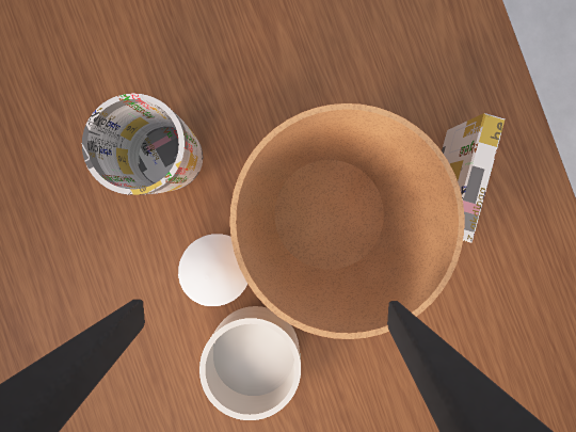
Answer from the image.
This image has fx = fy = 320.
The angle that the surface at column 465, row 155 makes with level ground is 90°.
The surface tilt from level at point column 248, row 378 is 0°.
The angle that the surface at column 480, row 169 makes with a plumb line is 90°.
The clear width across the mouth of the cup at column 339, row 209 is 92 millimetres.
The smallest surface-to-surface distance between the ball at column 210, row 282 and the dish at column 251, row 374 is 10 millimetres.
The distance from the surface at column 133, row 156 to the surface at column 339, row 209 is 129 millimetres.
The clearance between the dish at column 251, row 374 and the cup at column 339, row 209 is 25 millimetres.
